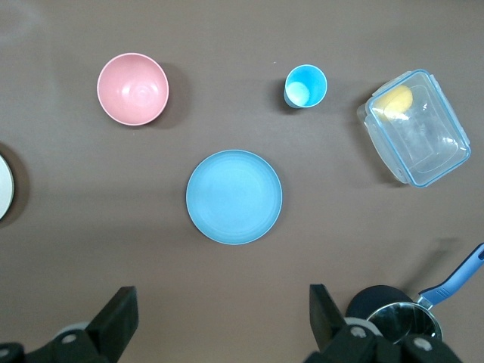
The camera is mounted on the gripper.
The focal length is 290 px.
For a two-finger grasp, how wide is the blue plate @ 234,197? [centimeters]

Around 20.4 cm, I'd say.

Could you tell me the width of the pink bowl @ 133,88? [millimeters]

I'd put it at 134 mm.

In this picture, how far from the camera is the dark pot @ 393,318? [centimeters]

I'd say 56.8 cm.

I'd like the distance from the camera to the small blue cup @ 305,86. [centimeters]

It's roughly 57.9 cm from the lens.

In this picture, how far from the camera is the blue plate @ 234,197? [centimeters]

About 62.7 cm.

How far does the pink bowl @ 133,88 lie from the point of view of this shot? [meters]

0.590 m, roughly.

